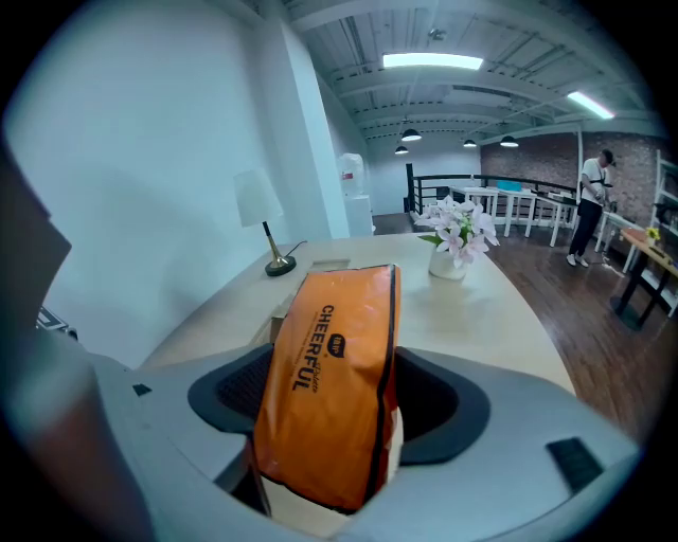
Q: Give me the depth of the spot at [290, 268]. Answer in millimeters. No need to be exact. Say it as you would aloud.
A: Six hundred three millimetres
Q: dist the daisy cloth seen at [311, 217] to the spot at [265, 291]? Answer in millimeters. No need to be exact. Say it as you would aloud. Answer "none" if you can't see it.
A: none
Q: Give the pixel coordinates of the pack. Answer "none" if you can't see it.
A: [334, 360]
